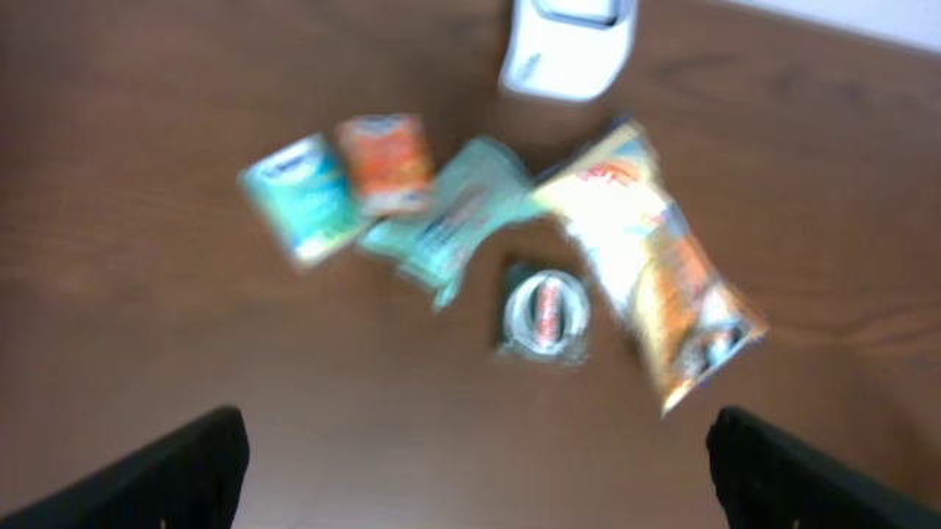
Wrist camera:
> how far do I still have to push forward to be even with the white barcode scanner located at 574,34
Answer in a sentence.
The approach depth from the fingertips to the white barcode scanner located at 574,34 is about 0.321 m.
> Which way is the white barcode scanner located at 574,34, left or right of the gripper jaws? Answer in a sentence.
Relative to the end effector, the white barcode scanner located at 574,34 falls on the right.
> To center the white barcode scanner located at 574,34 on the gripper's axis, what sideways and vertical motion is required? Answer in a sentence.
To line the gripper up with the white barcode scanner located at 574,34 in its own frame, it should move 0.074 m to the right and 0.071 m up.
